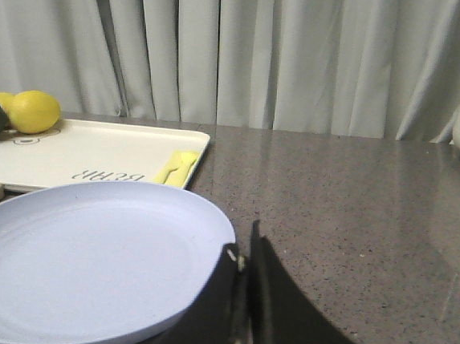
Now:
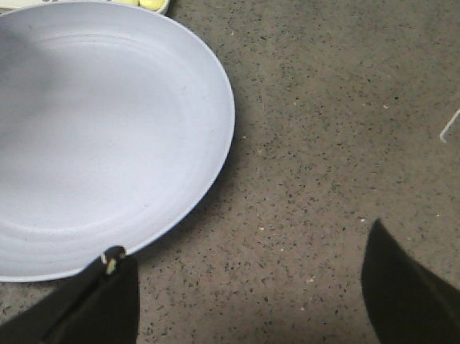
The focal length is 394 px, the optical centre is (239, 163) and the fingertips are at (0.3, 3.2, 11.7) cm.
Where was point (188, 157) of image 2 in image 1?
[194, 280]
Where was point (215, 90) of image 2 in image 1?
[220, 234]
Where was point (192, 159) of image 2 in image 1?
[198, 281]
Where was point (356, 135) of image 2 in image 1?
[339, 273]
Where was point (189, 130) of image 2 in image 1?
[196, 263]
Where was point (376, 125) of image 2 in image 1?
[356, 267]
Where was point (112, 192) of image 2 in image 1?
[126, 304]
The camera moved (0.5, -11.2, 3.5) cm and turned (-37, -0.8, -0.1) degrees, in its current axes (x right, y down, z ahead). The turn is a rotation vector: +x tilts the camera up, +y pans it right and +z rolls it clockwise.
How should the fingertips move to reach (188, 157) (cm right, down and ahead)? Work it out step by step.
In image 1: (194, 280)
Lens distortion: small
Without the rotation = (194, 280) rotated by (37, 0.8, 0.1) degrees = (199, 16)
Disparity in y = 16 - 157 = -141 px
Pixels from centre = 16 - 163 = -147 px
Depth = (focal length · move down - pixels from centre · move ahead) / disparity = (394 · (-11.2) - (-147) · 3.5) / (-141) = (-4412.8 - (-514.5)) / (-141) = -3898.3 / (-141) = 27.6 cm
Right of the camera = (x - centre x) · depth / focal length = (188 - 239) · 27.6 / 394 = -3.6 cm
Down from the camera = (y - centre y) · depth / focal length = (157 - 163) · 27.6 / 394 = -0.4 cm
From the fingertips = (right, down, depth) - fingertips = (-3.6, -0.4, 27.6) - (0.3, 3.2, 11.7) = (-3.9, -3.6, 15.9) cm
Is that point where the fingertips would close? no
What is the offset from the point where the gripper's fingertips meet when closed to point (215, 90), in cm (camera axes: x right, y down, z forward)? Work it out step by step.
In image 1: (220, 234)
Lens distortion: small
Without the rotation = (220, 234) rotated by (37, 0.8, 0.1) degrees = (224, -36)
Disparity in y = -36 - 90 = -126 px
Pixels from centre = -36 - 163 = -199 px
Depth = (focal length · move down - pixels from centre · move ahead) / disparity = (394 · (-11.2) - (-199) · 3.5) / (-126) = (-4412.8 - (-696.5)) / (-126) = -3716.3 / (-126) = 29.5 cm
Right of the camera = (x - centre x) · depth / focal length = (215 - 239) · 29.5 / 394 = -1.8 cm
Down from the camera = (y - centre y) · depth / focal length = (90 - 163) · 29.5 / 394 = -5.5 cm
From the fingertips = (right, down, depth) - fingertips = (-1.8, -5.5, 29.5) - (0.3, 3.2, 11.7) = (-2.1, -8.7, 17.8) cm
Is that point where the fingertips would close? no
